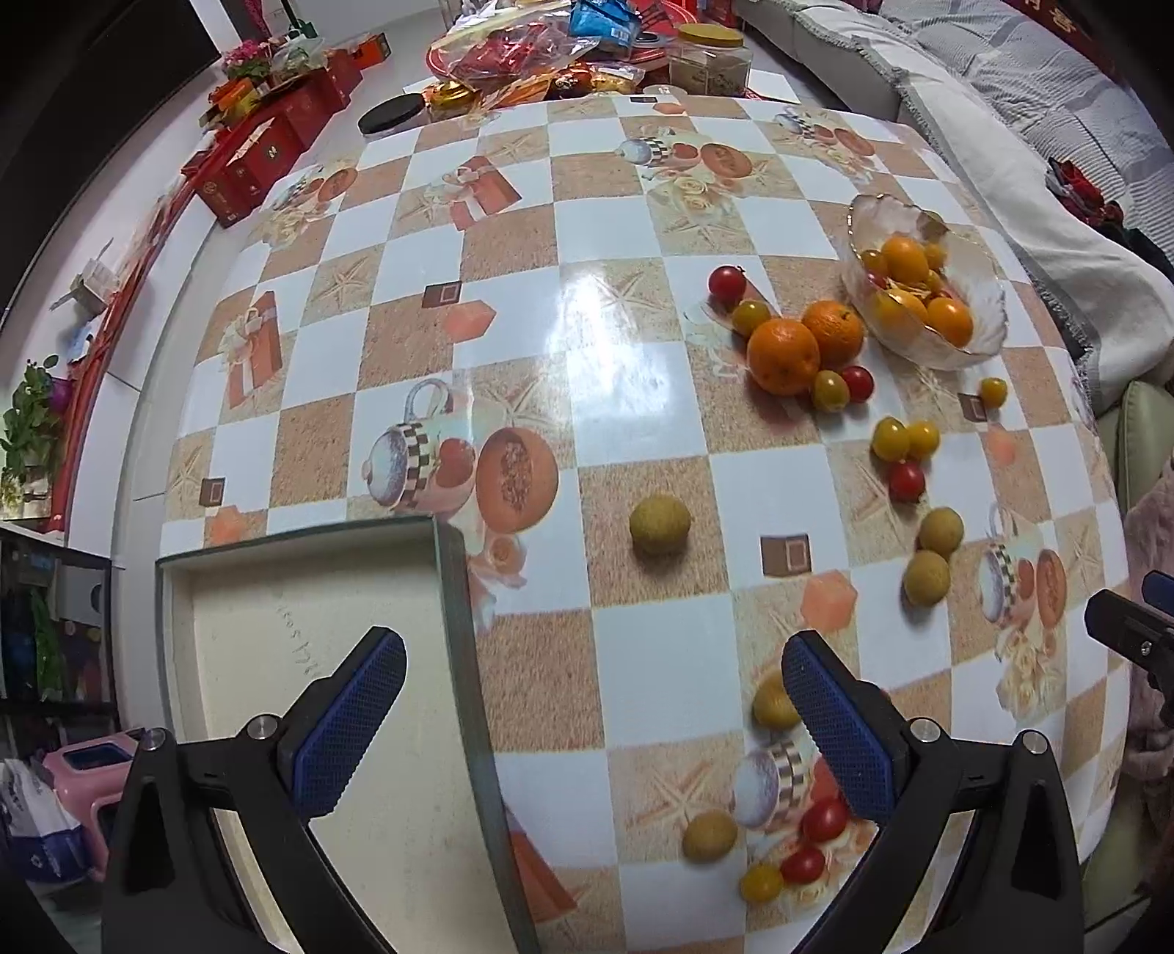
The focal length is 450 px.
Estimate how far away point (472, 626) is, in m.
0.20
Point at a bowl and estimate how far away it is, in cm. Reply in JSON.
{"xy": [874, 216], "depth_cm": 20.8}
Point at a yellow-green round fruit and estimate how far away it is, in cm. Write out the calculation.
Pixel: (662, 521)
Endpoints: (629, 524), (690, 524)
Apparent span = 690 - 629 = 61 px
Physical span: about 2.6 cm
Distance = focal length * physical span / apparent span = 450 * 2.6 / 61 = 19.2 cm
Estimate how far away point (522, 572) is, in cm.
20.5
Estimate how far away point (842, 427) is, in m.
0.21
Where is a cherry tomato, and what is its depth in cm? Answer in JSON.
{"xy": [727, 282], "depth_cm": 22.0}
